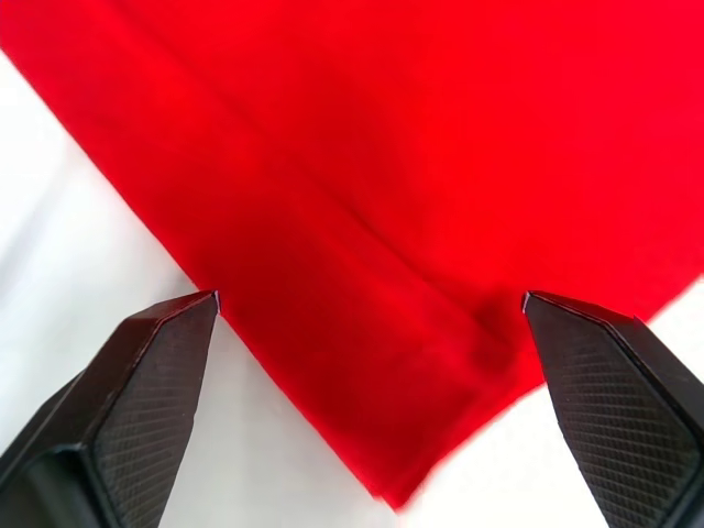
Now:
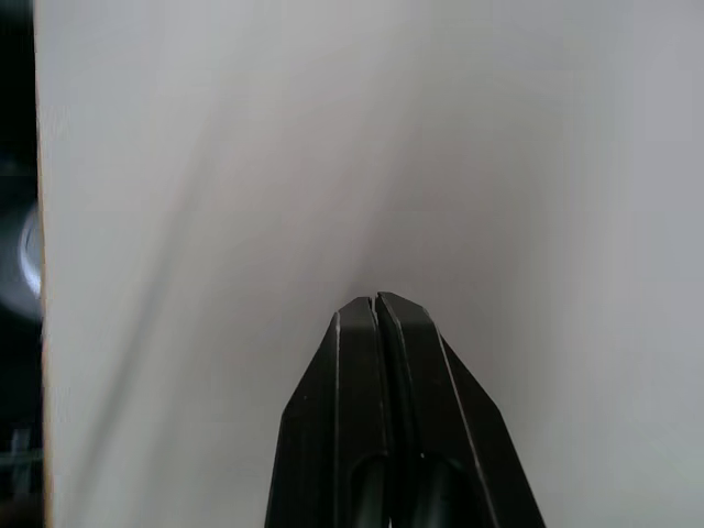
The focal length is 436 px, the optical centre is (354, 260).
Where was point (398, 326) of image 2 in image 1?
on the gripper
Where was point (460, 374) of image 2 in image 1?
on the gripper
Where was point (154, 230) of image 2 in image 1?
out of view
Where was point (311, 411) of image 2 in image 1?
on the gripper
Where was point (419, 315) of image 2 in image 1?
on the gripper
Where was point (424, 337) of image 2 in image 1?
on the gripper
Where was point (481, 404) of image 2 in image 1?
on the gripper
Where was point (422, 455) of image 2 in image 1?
on the gripper
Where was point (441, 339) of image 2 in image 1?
on the gripper
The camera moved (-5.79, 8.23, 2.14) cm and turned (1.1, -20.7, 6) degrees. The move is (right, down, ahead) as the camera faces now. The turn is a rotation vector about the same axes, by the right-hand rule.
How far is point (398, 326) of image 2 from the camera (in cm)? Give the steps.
Match in image 1: it moves with the camera, so can't triangulate
Estimated depth ≈ 7.2 cm
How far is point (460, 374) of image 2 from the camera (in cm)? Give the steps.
Match in image 1: it moves with the camera, so can't triangulate
Estimated depth ≈ 6.6 cm
